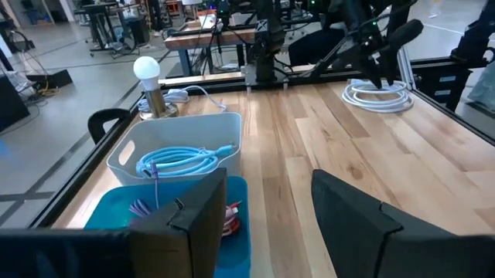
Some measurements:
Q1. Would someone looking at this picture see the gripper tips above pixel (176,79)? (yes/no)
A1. No.

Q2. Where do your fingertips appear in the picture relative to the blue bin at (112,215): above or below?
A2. The fingertips appear above the blue bin at (112,215) in the picture.

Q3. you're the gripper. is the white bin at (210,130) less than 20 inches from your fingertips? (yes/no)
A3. yes

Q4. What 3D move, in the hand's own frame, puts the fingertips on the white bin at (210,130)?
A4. The gripper should go 3.4 inches left, 3.5 inches down and 14.3 inches forward.

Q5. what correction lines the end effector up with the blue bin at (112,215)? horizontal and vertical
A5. Shift it 7.6 inches left and 6.0 inches down.

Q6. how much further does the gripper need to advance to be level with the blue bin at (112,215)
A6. About 7.1 inches, forward only.

